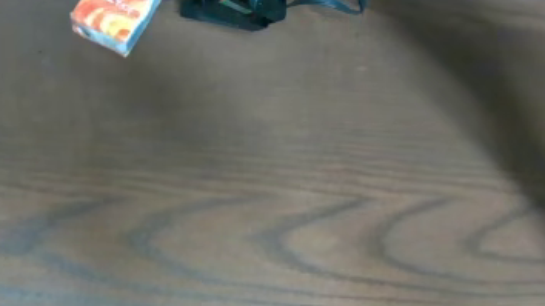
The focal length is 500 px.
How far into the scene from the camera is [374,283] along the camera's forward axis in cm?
44.5

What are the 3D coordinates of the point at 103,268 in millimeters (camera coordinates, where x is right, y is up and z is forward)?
(-134, -91, 376)

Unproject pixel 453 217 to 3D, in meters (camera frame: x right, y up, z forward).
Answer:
(0.167, -0.062, 0.489)

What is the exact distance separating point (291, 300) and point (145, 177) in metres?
0.16

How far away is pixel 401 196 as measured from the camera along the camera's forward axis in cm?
47.8

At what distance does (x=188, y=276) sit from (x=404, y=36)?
32.2cm

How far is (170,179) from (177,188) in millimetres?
10

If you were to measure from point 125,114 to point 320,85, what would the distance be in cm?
18.4

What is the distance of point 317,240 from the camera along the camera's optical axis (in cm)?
44.0

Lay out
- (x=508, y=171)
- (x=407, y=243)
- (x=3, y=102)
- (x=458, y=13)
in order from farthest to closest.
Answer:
(x=458, y=13), (x=508, y=171), (x=407, y=243), (x=3, y=102)

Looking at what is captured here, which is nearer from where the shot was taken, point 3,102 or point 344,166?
point 3,102

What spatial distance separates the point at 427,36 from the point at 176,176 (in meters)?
0.30

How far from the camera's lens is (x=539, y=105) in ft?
1.84

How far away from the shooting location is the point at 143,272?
0.39m

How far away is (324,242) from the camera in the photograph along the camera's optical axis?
0.44 metres

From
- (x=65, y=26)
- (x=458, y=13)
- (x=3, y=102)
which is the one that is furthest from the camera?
(x=458, y=13)

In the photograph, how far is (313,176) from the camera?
0.46 meters

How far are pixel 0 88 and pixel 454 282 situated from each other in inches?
16.99

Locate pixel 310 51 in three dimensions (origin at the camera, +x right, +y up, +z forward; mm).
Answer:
(33, 95, 494)

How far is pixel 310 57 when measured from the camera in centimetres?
49.2

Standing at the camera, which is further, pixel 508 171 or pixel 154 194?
pixel 508 171

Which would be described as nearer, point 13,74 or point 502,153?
point 13,74

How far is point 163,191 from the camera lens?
1.346ft
